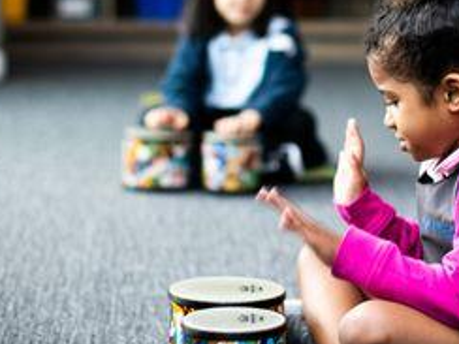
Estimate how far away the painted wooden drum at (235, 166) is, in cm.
334.6
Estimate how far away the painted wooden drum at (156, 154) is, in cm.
338.1
